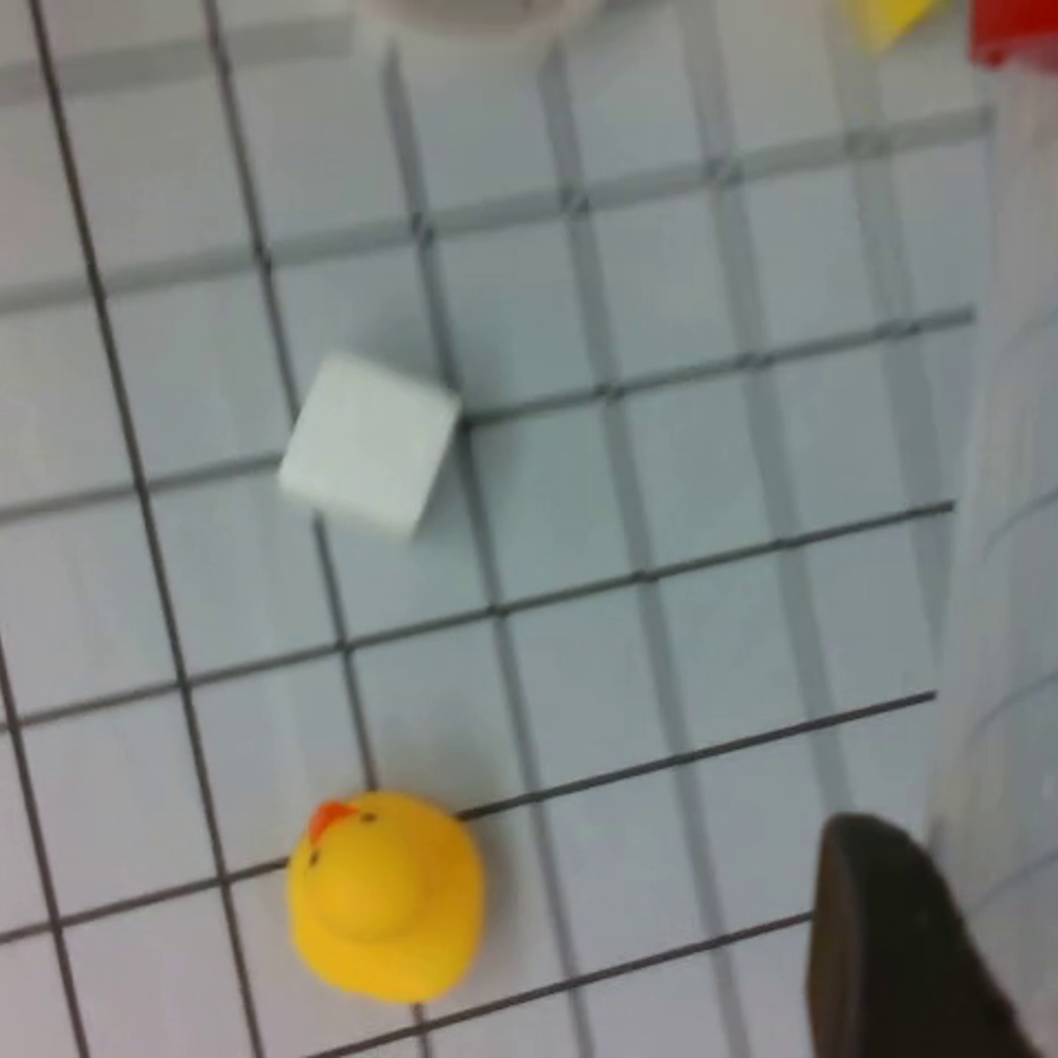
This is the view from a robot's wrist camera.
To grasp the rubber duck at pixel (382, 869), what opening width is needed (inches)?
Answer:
2.0 in wide.
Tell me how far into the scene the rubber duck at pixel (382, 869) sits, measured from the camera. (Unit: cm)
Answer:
About 32.7 cm.
